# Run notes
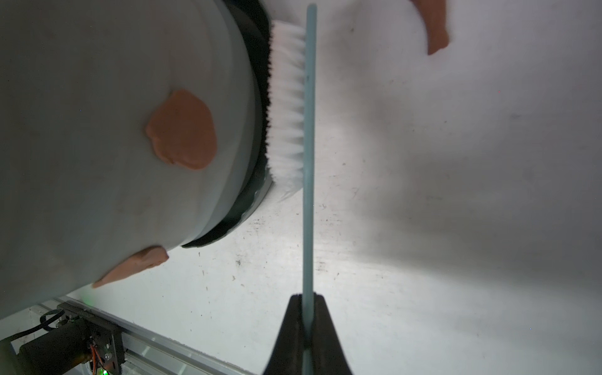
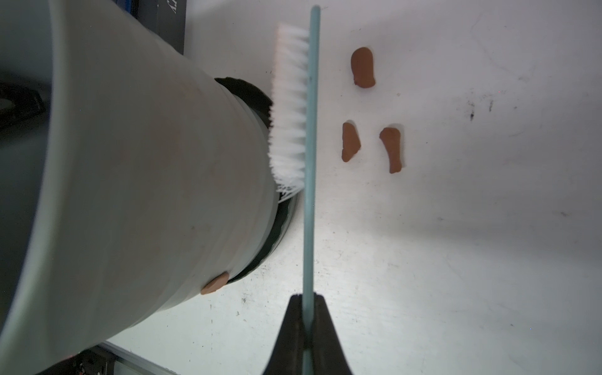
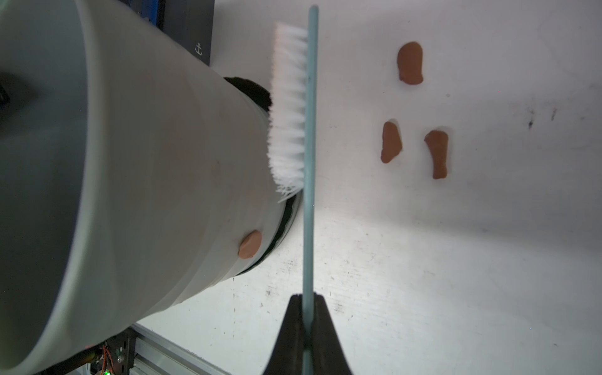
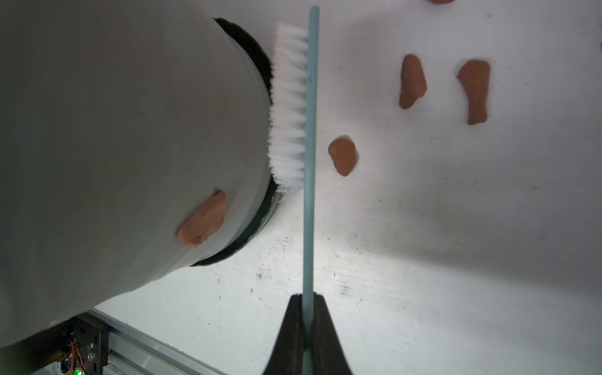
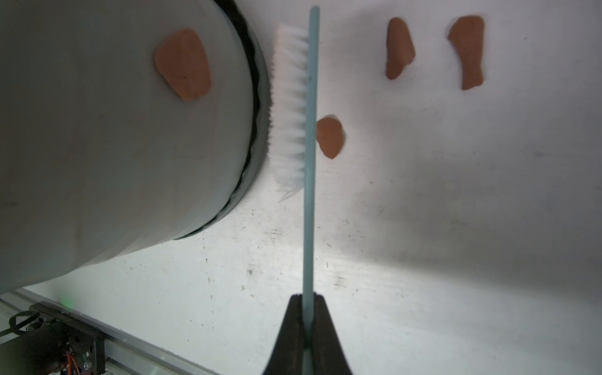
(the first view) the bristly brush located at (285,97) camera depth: 9 centimeters
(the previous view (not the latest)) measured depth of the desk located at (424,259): 15 centimeters
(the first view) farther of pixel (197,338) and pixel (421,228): Pixel (197,338)
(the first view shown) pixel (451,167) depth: 12 centimeters
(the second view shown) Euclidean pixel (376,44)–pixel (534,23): 11 centimeters
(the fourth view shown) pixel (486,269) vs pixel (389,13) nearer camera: Pixel (486,269)
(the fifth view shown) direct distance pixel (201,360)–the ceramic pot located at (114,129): 23 centimeters
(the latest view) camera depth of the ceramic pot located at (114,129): 9 centimeters
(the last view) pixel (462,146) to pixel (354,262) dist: 10 centimeters
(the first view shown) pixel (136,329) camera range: 28 centimeters
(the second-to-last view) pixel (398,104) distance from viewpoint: 16 centimeters
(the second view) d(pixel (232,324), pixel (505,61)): 35 centimeters
